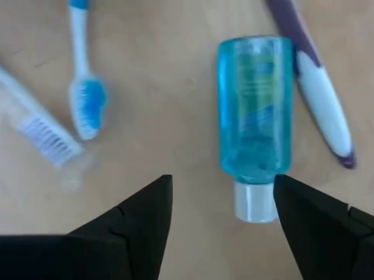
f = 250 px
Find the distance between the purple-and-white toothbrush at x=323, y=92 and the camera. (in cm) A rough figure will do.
approx. 13 centimetres
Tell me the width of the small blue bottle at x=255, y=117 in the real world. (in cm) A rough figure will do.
approx. 4 centimetres
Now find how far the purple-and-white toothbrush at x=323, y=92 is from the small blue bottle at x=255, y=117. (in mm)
approx. 41 millimetres
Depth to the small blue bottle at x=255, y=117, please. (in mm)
approx. 117 millimetres
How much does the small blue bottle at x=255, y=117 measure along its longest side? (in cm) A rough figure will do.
approx. 9 centimetres
